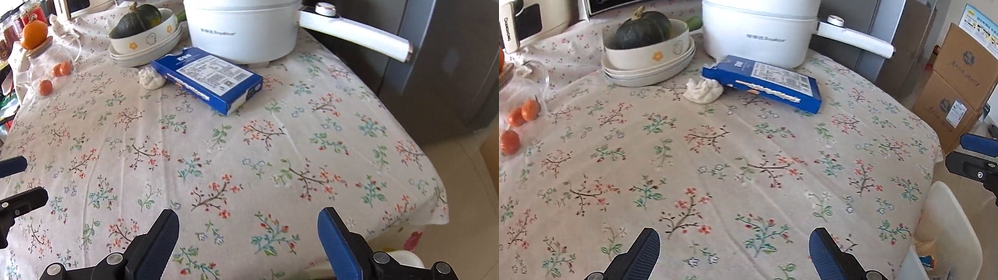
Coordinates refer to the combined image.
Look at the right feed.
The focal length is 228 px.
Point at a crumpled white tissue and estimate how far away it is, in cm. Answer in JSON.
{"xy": [702, 91], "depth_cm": 30.3}
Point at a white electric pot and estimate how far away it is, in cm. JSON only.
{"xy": [759, 25], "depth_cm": 30.9}
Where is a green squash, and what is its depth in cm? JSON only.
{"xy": [648, 43], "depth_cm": 30.2}
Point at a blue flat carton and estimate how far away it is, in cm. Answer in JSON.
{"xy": [768, 83], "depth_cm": 29.9}
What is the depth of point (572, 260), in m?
0.17
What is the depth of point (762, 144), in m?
0.28
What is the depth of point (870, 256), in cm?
19.7
